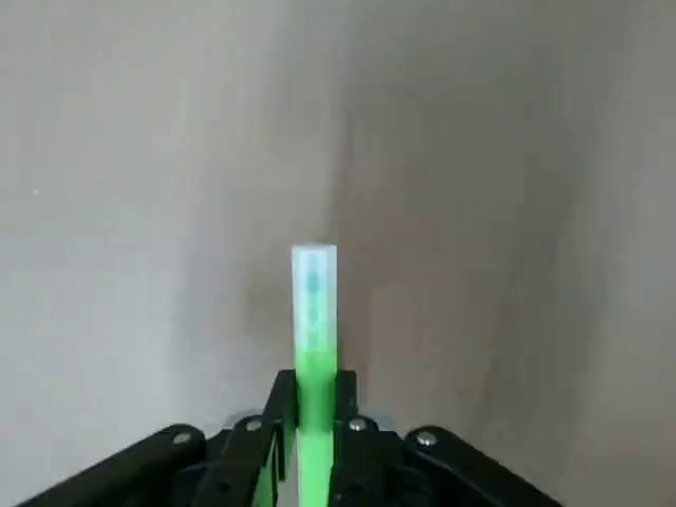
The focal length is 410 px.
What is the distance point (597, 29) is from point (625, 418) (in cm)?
20.4

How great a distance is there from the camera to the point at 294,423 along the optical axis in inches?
5.49

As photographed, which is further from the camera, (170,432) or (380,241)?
(380,241)

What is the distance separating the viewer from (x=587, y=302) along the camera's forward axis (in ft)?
0.70

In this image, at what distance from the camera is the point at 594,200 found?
0.682 feet

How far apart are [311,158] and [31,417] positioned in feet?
0.63

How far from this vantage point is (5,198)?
0.20 metres

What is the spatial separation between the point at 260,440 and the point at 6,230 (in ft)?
0.59

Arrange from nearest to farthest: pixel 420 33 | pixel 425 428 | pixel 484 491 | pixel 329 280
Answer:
pixel 484 491 < pixel 425 428 < pixel 329 280 < pixel 420 33

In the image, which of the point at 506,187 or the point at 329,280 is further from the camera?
the point at 506,187

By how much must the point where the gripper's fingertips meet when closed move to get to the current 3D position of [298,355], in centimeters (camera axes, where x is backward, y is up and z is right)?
(1.1, 1.7, -0.6)

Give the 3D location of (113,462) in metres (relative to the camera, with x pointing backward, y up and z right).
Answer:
(-0.093, -0.047, -0.052)

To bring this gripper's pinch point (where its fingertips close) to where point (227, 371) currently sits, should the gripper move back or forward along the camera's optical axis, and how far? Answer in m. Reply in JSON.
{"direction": "forward", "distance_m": 0.055}

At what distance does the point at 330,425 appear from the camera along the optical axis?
0.14 m

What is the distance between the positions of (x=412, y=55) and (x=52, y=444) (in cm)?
26.6

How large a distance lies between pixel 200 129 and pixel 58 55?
0.237 feet

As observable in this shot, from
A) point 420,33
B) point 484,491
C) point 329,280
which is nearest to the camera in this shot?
point 484,491

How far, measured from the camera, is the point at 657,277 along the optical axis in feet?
0.70

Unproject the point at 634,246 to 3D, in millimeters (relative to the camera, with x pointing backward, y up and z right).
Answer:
(-211, 7, 153)

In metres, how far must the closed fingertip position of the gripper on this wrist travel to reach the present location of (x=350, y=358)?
0.06

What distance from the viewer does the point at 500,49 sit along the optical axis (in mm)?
199

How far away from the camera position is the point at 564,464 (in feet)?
0.73

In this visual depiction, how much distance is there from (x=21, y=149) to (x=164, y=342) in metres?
0.11

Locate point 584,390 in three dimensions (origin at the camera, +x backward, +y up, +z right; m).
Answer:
(-0.219, -0.071, 0.132)

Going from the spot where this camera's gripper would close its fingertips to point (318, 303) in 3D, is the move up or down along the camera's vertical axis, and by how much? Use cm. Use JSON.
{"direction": "up", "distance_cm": 3.5}

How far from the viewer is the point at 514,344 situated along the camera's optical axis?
21.4 cm
